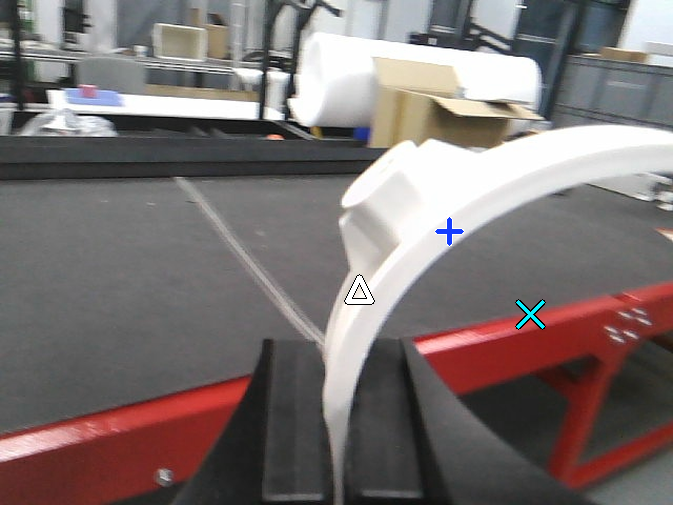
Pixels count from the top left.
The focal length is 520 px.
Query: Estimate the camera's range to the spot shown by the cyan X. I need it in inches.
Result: 36.0 inches
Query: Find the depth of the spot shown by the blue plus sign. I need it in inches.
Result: 3.8 inches
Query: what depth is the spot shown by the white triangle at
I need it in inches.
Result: 4.1 inches
